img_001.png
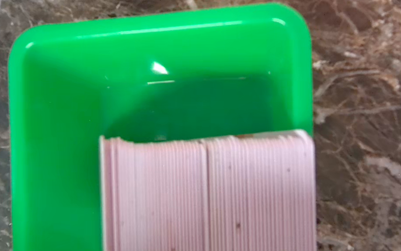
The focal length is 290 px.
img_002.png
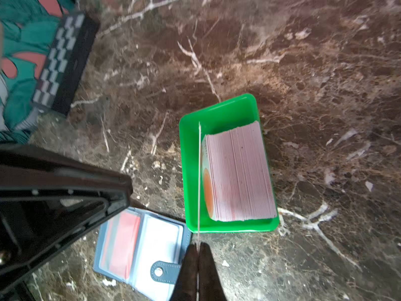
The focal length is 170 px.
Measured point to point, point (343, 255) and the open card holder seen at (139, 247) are 24.2 cm apart.
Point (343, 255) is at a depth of 16.1 cm.
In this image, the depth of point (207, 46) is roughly 27.7 cm.
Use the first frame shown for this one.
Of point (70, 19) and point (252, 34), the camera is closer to point (252, 34).
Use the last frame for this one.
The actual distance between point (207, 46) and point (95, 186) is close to 25.9 cm.
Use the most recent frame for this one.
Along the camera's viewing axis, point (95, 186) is 10.3 cm out.
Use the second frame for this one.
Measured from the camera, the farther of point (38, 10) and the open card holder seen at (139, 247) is point (38, 10).
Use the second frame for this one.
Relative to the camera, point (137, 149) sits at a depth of 29.6 cm.
